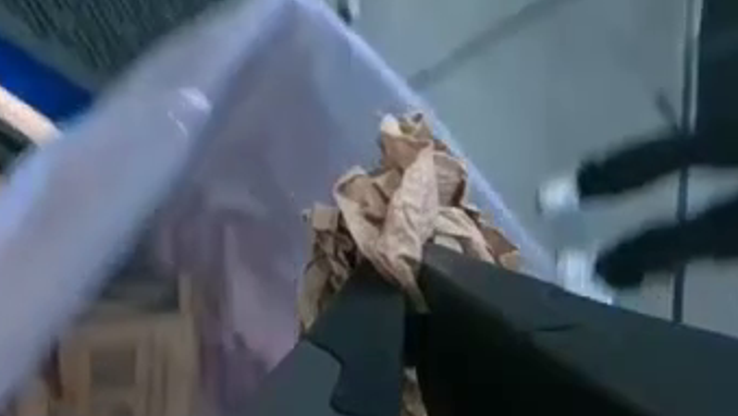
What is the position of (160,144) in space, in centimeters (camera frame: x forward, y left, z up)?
(19.7, 5.9, 1.8)

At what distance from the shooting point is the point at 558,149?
2.39 meters

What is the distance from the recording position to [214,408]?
31.9cm

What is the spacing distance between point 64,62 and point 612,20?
271.8cm

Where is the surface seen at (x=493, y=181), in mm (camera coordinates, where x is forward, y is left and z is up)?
(2092, -360, 80)

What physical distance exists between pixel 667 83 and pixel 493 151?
1.46 metres

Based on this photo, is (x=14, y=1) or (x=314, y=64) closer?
(x=314, y=64)

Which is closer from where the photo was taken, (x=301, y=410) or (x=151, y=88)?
(x=301, y=410)

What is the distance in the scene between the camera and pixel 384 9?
1931 mm

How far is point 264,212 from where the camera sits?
29.7cm

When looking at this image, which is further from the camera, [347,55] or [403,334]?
[347,55]

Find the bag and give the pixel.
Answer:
[179, 223]

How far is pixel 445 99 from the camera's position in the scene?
6.638ft

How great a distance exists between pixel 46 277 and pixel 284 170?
114 millimetres

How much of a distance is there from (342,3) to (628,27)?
169.4 cm

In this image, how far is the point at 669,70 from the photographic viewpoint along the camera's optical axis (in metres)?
3.22

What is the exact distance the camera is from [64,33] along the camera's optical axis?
629mm

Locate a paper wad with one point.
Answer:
(395, 201)

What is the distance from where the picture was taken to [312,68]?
254 millimetres
